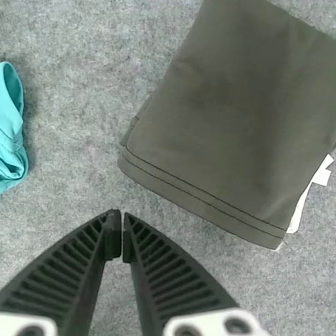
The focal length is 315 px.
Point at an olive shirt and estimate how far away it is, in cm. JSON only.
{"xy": [248, 119], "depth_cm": 24.0}
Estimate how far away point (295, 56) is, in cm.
23.4
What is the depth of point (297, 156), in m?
0.241
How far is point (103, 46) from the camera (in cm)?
27.1
